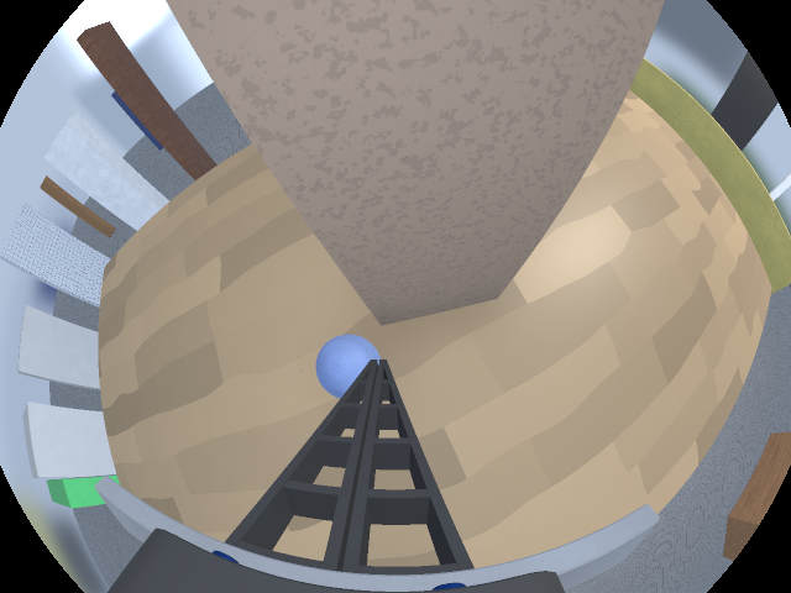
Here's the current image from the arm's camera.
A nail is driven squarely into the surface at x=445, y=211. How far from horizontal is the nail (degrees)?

0 degrees

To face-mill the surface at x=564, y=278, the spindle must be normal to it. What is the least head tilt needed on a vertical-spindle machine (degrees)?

0 degrees

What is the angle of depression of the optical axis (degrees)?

70 degrees

